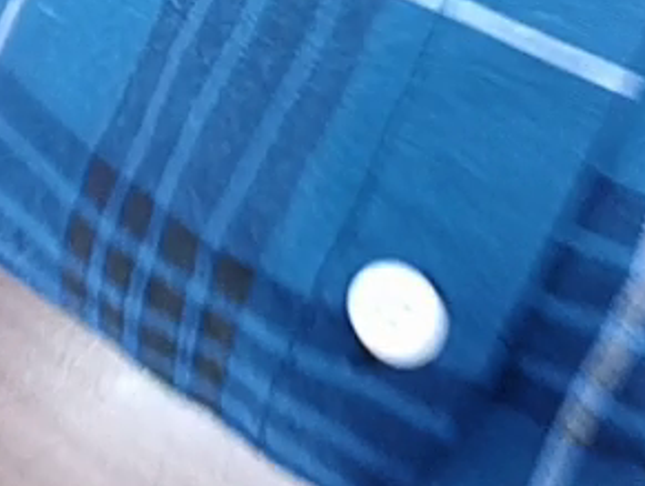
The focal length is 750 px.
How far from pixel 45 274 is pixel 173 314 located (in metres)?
0.029

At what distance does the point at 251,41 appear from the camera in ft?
0.368

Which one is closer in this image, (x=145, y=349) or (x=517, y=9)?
(x=517, y=9)

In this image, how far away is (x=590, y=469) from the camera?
10.5 cm

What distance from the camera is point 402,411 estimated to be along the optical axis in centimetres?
11.5

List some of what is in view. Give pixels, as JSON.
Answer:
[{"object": "white button", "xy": [395, 314]}]

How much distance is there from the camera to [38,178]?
0.435 ft

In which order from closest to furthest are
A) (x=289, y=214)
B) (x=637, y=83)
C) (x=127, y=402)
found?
1. (x=637, y=83)
2. (x=289, y=214)
3. (x=127, y=402)

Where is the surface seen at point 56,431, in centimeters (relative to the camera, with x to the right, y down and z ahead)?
(-6.2, 4.4, 16.5)

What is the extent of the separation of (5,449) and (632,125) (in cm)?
15.9

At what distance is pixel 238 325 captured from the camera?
12.3 cm

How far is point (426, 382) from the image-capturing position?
0.112 m

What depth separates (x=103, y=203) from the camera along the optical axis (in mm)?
127

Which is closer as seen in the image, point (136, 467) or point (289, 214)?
point (289, 214)

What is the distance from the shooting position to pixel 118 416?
0.157 m

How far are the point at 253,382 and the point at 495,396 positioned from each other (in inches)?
1.56

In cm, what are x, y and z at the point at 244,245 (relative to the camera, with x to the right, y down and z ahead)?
(-1.2, 0.0, 11.9)
